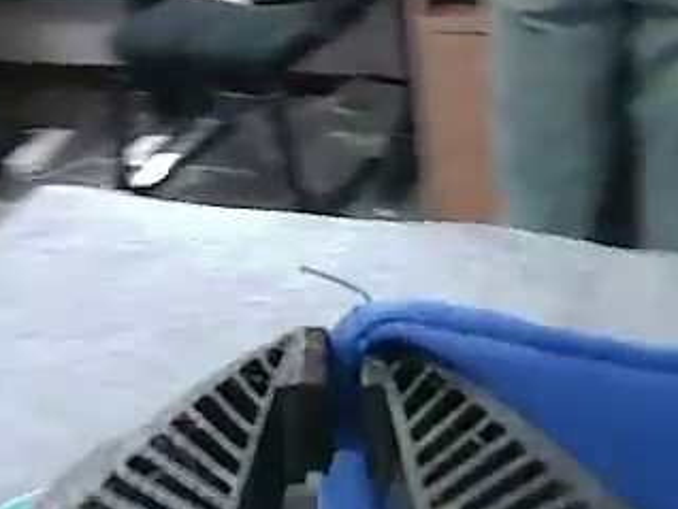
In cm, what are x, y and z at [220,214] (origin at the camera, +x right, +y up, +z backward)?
(-7.5, 2.6, -62.1)

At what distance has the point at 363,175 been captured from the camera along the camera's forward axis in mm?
2025

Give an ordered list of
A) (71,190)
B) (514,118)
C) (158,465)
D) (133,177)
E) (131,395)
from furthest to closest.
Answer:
(133,177), (514,118), (71,190), (131,395), (158,465)

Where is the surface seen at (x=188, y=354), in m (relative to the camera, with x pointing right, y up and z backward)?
(-0.078, -0.052, -0.514)

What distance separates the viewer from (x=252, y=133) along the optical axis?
2.270 m

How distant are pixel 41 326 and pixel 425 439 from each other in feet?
1.575

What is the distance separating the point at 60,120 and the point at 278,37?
94.9cm

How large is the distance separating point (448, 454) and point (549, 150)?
1024 millimetres

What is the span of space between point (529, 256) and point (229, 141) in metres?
1.776

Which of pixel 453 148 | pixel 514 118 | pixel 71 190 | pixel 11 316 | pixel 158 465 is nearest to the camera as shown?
pixel 158 465

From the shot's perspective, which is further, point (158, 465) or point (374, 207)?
point (374, 207)

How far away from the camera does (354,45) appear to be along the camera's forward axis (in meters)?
2.236

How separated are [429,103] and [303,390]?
1201 mm

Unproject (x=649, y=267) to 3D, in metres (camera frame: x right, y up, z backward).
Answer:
(0.167, -0.007, -0.518)

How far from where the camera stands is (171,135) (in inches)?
89.22

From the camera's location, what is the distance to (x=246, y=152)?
220.0 centimetres

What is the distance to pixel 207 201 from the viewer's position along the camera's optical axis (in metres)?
2.060

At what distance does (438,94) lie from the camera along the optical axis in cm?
127.8

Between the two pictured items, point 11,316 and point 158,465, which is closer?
point 158,465

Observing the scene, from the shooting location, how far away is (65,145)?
2.363m

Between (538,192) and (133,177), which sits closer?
(538,192)

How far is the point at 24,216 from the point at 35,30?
213.1cm

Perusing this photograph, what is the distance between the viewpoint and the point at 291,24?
1783mm
